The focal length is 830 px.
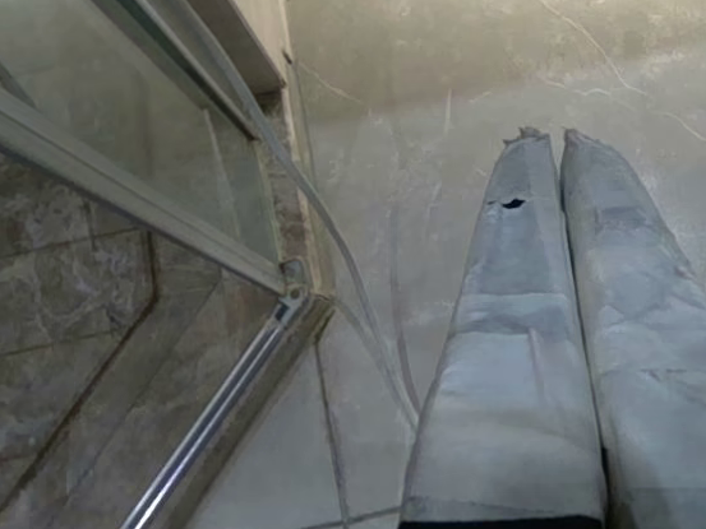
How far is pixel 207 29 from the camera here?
510 mm

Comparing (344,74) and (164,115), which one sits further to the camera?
(344,74)

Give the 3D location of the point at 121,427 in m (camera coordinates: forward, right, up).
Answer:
(0.592, -0.152, -0.109)

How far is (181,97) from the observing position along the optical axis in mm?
474

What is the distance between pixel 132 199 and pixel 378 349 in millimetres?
280

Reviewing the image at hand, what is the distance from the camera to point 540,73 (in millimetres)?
616

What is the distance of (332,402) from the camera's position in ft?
1.965

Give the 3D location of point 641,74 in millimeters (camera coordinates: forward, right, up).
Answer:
(600, 223, 147)

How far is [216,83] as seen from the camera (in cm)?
53.4

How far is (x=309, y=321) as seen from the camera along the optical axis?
592 mm

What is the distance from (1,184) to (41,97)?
0.365 metres

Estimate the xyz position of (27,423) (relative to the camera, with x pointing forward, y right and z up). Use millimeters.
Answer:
(603, -216, -106)

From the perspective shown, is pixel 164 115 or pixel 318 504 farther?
pixel 318 504

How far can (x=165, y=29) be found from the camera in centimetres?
45.5

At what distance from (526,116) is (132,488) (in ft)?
1.248

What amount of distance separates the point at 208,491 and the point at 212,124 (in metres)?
0.252

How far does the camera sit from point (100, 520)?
1.911ft

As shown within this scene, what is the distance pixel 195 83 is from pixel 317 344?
20.8cm

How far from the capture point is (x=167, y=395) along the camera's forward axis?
1.934 feet

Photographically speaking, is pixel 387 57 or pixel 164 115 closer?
pixel 164 115

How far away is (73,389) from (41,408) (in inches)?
0.94
